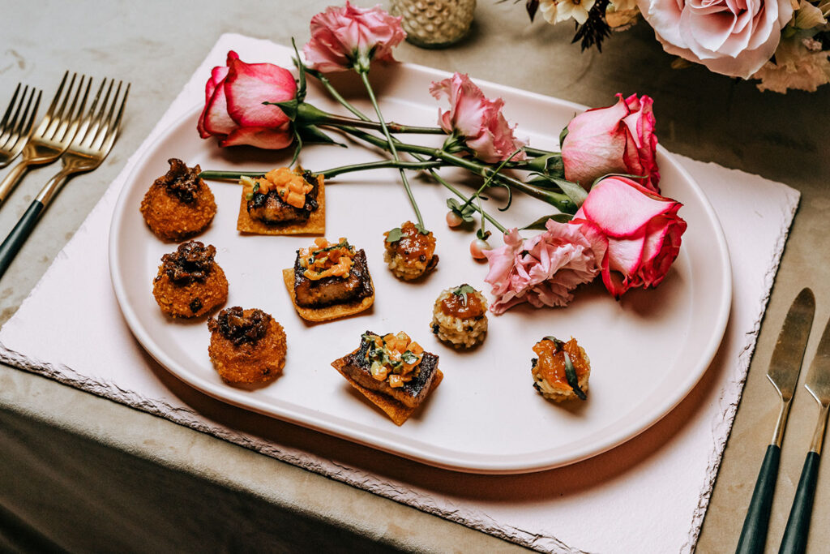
Question: Need depth of the appetizer platter rim from the camera. Answer in m.
Answer: 0.452 m

